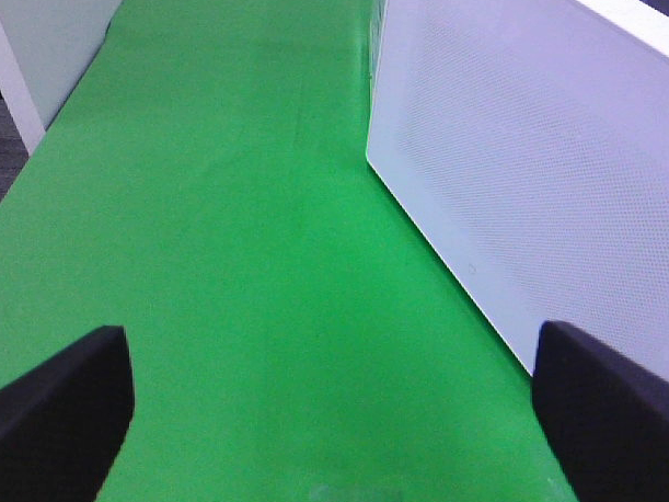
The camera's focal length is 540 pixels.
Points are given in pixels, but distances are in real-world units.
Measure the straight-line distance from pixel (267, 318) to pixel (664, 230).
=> approx 263 mm
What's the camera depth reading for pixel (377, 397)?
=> Roughly 374 mm from the viewpoint.
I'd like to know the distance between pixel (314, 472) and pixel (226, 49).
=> The distance is about 503 mm.
